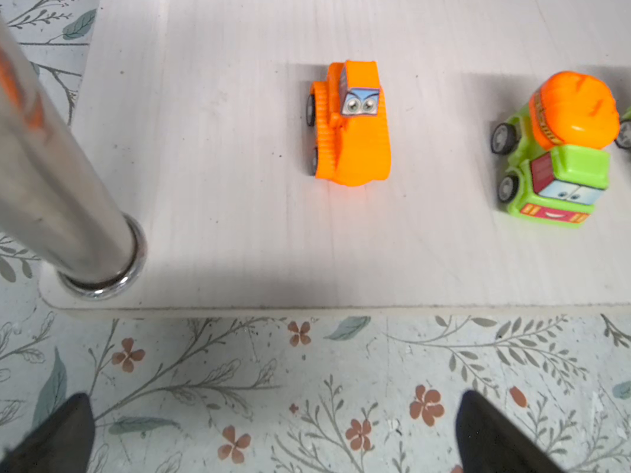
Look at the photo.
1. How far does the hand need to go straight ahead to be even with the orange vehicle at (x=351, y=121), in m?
0.080 metres.
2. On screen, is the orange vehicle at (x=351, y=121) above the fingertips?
Yes.
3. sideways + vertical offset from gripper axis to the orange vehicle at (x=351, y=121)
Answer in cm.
Right 3.0 centimetres / up 4.2 centimetres.
